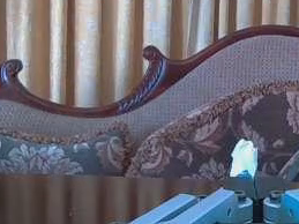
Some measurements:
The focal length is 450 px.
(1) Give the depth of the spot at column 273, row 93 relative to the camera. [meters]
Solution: It's about 1.561 m away.
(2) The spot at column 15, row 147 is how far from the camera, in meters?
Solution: 1.703 m, roughly.
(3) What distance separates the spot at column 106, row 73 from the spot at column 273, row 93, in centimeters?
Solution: About 111.0 cm apart.
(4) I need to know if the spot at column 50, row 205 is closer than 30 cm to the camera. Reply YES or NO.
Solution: NO.
